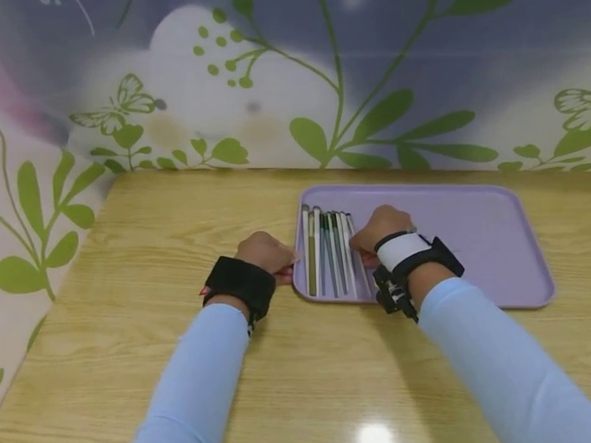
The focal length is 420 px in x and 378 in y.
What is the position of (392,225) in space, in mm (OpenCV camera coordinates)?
(106, 5, 470)

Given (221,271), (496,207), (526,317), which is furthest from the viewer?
(496,207)

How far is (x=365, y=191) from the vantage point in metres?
0.64

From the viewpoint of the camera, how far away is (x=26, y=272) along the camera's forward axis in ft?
1.53

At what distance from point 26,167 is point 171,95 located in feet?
0.68

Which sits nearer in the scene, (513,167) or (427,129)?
(427,129)

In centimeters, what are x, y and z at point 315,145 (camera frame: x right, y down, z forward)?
(2.7, -11.9, 60.0)

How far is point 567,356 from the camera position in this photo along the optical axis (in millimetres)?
442

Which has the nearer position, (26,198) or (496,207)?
(26,198)

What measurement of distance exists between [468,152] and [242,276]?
1.213 ft

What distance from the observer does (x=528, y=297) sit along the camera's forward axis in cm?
49.0

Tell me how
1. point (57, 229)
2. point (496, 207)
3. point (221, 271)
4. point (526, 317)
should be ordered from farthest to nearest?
point (496, 207), point (57, 229), point (526, 317), point (221, 271)

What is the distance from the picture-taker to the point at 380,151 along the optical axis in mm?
597

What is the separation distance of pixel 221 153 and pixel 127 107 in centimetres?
14.5

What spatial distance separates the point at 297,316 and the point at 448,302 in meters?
0.20

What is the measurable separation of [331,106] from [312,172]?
0.494 ft

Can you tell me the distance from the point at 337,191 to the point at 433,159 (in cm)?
14.2

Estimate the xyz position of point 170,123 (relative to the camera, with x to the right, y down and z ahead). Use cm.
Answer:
(-18.1, -15.7, 61.3)

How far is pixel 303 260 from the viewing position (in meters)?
0.55

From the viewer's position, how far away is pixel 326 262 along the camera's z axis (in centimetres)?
54.7

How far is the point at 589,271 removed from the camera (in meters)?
0.52

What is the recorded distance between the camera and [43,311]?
1.665ft

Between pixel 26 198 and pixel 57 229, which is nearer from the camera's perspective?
pixel 26 198
